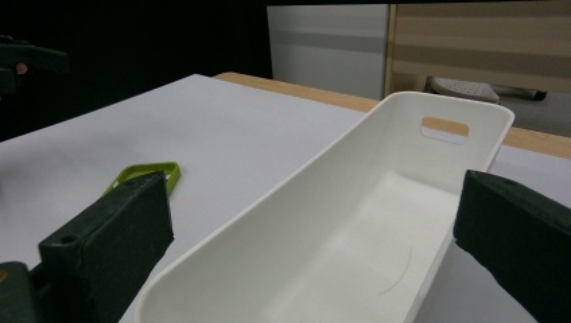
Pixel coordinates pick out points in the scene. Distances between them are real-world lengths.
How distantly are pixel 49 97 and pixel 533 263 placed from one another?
115.6 cm

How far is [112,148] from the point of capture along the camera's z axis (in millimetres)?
451

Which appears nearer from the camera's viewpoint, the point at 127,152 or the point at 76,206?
the point at 76,206

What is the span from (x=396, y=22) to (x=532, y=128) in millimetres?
881

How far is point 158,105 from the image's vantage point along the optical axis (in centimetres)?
58.9

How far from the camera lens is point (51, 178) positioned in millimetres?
394

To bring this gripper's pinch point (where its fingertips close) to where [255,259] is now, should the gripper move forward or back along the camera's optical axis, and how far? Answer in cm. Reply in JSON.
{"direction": "forward", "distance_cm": 6.9}

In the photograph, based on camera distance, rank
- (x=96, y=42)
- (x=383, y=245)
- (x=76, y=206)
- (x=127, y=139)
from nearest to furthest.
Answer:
1. (x=383, y=245)
2. (x=76, y=206)
3. (x=127, y=139)
4. (x=96, y=42)

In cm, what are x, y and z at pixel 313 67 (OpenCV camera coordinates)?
(16.4, -54.5, 171.0)

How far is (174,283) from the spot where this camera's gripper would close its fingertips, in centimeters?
8.4

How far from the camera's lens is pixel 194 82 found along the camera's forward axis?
27.14 inches

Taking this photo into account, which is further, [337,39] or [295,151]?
[337,39]

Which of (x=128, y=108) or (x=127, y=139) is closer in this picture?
(x=127, y=139)

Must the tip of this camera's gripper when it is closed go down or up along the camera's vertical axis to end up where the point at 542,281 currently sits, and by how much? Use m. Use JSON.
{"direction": "down", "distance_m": 0.018}

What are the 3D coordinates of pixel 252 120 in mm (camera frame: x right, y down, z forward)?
(-53, -67, 481)

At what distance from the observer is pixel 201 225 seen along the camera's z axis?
11.45 inches

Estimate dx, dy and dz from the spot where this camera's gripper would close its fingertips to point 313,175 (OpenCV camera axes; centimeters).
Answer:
(1.1, 0.4, 9.2)

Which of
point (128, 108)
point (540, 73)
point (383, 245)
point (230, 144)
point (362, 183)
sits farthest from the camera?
point (540, 73)

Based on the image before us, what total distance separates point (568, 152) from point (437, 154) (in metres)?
0.20

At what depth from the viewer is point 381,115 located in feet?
0.86

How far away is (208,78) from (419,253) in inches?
24.38

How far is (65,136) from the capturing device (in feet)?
1.67

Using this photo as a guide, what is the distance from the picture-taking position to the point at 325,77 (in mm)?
1694

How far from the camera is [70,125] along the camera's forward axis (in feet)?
1.79

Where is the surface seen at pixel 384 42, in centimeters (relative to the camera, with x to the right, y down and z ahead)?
(47.4, -56.6, 138.8)

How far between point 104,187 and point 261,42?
52.09 inches

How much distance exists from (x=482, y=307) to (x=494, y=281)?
2.5cm
